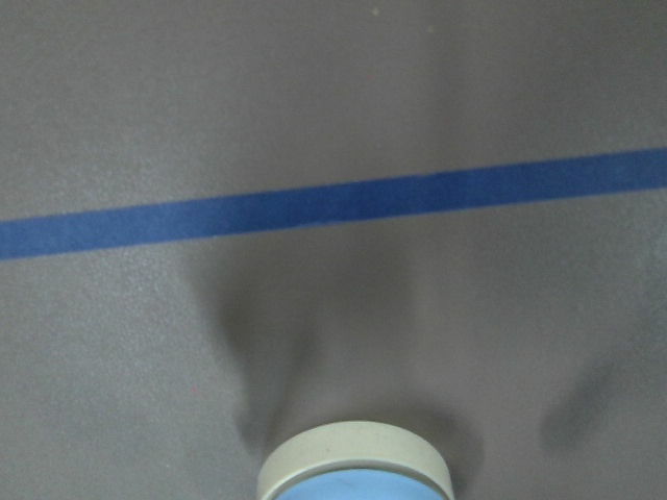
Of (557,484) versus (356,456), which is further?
(557,484)

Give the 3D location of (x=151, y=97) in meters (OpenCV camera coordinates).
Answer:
(-0.042, -0.036, 0.112)

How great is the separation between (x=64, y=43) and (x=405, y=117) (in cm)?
7.8

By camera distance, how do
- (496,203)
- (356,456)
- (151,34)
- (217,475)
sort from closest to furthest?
(151,34) → (496,203) → (356,456) → (217,475)

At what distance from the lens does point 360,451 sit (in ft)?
0.50

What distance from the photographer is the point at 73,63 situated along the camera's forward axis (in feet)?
0.35

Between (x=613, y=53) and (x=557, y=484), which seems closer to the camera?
(x=613, y=53)

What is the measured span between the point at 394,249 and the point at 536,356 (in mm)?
61

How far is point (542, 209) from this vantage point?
12.9 centimetres

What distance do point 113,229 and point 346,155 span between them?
64 mm

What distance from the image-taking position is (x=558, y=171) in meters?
0.12

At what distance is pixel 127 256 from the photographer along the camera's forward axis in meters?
0.13

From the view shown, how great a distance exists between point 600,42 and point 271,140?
7.9 cm

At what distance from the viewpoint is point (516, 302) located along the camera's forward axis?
0.467 ft

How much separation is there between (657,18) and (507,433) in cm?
13.1

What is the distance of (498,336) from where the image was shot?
148 mm

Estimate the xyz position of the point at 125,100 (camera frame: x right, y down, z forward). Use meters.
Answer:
(-0.048, -0.035, 0.112)

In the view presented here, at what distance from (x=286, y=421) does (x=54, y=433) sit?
78 millimetres

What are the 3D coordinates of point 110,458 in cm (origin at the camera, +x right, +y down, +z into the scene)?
(-7.7, 7.2, 16.8)

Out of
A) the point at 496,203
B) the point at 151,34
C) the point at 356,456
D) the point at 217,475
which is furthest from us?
the point at 217,475

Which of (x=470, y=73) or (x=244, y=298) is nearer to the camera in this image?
(x=470, y=73)

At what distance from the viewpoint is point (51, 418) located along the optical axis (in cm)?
15.8

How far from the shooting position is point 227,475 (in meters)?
0.17
